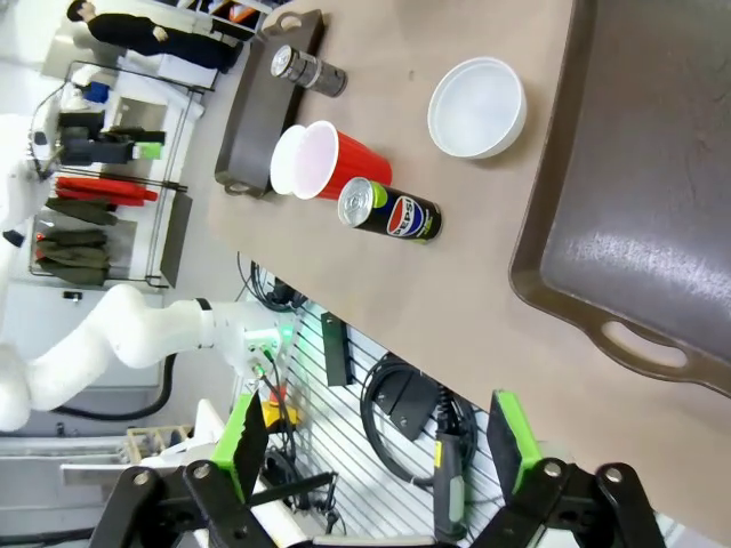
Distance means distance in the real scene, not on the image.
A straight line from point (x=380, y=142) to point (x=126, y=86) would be 3.470 meters long.
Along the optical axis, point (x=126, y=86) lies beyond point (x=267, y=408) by 1.973 meters.
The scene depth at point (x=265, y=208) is 0.768 meters.
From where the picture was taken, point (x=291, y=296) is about 0.917 meters away.
